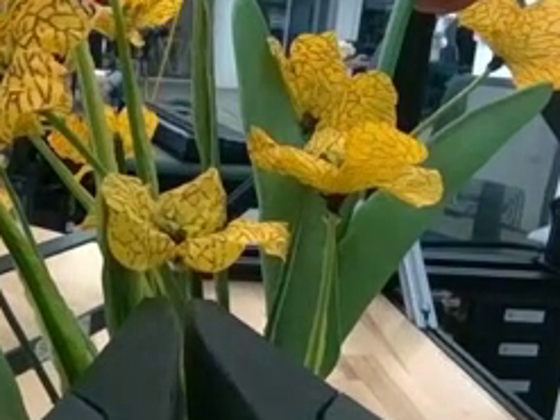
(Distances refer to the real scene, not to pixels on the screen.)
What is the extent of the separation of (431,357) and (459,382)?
49mm

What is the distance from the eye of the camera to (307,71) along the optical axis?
6.84 inches

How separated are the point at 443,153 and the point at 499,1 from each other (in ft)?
0.154

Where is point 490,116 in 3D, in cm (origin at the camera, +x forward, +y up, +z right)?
(20.3, 2.4, 5.2)

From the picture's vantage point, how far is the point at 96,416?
2.62 inches

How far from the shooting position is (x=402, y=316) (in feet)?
2.516

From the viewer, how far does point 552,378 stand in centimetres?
96.4

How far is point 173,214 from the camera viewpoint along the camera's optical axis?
4.77 inches

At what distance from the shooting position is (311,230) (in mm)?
155

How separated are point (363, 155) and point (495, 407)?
1.632ft

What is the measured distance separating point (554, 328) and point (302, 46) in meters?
0.852

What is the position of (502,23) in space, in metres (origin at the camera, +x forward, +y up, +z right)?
(0.211, 0.049, 0.057)

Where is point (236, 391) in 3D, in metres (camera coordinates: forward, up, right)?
(0.077, -0.019, -0.005)

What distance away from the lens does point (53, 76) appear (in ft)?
0.329

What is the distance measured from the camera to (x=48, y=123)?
11.3 centimetres

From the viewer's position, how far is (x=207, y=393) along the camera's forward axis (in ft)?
0.284
